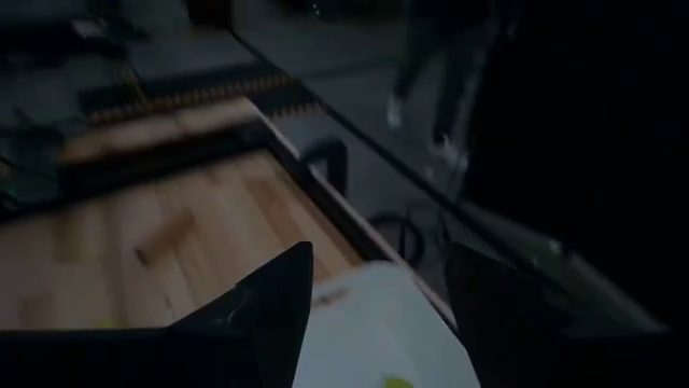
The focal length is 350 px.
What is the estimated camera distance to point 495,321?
0.076 m

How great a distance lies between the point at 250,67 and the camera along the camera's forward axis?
249.4cm

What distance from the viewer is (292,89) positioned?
2.296 metres

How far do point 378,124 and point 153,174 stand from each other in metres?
1.827

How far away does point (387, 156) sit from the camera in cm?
197.1

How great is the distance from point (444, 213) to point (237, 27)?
2.749 metres

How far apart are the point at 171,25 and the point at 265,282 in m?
3.560

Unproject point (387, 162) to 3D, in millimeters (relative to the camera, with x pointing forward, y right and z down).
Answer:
(1939, 216, -184)

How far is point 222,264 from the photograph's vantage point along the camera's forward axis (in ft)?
1.247

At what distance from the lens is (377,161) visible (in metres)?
1.945

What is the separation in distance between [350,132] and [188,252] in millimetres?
1788

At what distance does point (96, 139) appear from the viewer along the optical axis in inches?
20.45

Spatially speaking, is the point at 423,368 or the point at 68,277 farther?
the point at 68,277

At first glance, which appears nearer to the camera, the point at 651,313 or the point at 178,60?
the point at 651,313

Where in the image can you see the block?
(397, 382)

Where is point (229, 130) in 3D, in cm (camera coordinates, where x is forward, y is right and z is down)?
(55.9, -18.9, -10.3)

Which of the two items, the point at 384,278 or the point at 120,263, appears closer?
the point at 384,278

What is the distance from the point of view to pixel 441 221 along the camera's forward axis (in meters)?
1.611
